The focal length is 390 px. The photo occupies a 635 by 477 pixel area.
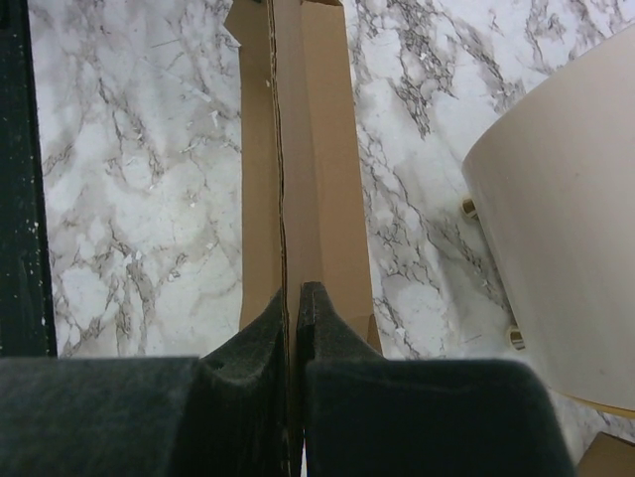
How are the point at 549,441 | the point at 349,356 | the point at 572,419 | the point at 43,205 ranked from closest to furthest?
1. the point at 549,441
2. the point at 349,356
3. the point at 572,419
4. the point at 43,205

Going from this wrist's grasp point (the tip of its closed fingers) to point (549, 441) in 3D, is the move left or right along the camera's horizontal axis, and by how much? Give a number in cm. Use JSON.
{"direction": "right", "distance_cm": 2.5}

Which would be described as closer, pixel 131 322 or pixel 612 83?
pixel 612 83

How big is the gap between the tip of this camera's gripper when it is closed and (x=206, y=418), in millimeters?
114

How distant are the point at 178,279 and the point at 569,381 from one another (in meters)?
0.311

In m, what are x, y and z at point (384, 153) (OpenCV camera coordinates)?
(0.064, -0.085, 0.385)

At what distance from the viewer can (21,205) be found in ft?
1.228

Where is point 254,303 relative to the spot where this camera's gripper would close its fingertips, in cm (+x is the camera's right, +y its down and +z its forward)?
(-5.1, 3.8, 20.1)

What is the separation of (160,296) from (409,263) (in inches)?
9.19

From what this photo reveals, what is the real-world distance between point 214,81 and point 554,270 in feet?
1.141

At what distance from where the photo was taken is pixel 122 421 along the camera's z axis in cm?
3.1

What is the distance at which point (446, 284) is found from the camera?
364 millimetres

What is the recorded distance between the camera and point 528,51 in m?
0.406

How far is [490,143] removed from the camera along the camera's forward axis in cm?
23.6

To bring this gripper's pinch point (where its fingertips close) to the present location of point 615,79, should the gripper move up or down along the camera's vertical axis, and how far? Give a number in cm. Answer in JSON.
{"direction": "up", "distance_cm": 8.8}

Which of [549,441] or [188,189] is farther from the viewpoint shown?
[188,189]

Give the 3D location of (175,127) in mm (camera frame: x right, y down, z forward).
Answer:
(-144, -112, 388)

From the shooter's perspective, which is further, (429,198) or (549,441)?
(429,198)

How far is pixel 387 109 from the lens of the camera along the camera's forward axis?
0.393m

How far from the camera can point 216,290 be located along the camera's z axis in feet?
1.185

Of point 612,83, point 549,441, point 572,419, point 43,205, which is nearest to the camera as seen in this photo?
point 549,441

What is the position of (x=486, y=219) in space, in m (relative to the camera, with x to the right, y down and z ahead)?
(0.121, -0.015, 0.281)

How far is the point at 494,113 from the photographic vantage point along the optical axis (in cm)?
39.3

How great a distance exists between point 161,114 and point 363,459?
0.421 m

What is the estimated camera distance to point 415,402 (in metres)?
0.032

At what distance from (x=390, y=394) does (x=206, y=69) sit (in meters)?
0.430
